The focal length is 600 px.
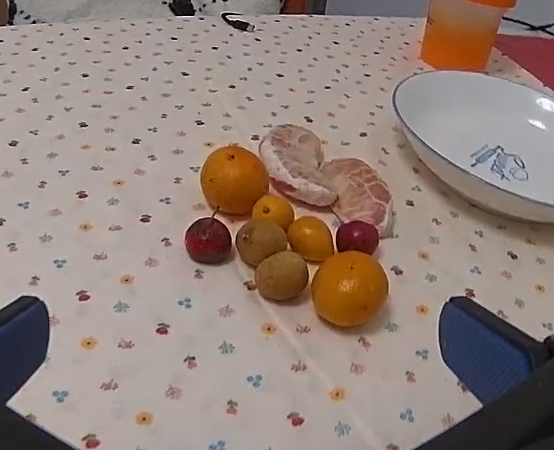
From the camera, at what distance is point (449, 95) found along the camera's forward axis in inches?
19.82

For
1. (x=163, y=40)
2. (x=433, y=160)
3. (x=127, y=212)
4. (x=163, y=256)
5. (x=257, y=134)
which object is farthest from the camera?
(x=163, y=40)

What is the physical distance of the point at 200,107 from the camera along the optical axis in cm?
47.3

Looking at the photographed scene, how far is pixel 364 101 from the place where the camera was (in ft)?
1.718

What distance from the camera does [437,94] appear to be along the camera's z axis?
497 mm

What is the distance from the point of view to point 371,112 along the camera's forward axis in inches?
20.09

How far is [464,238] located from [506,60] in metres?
0.380

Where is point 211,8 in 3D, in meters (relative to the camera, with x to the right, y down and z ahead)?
(-0.108, -0.361, 0.942)

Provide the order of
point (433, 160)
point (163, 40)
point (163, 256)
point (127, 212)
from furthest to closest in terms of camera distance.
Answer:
point (163, 40) → point (433, 160) → point (127, 212) → point (163, 256)

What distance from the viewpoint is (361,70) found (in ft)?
1.899

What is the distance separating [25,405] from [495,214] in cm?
32.9

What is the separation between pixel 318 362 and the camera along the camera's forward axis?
0.952 feet

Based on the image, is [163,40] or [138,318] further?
[163,40]

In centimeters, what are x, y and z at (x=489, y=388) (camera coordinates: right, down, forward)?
(4.6, 3.6, 12.0)

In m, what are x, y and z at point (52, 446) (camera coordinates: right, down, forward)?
(-0.028, 0.028, 0.067)

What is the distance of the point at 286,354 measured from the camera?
292 mm

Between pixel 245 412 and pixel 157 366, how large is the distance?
0.155ft

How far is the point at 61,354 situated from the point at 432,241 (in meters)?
0.237

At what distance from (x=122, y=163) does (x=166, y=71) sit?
15.6cm

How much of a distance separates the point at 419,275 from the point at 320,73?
27.8cm

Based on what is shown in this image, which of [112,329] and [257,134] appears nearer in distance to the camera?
[112,329]

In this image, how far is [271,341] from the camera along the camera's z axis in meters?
0.297

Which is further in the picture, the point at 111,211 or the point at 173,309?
the point at 111,211
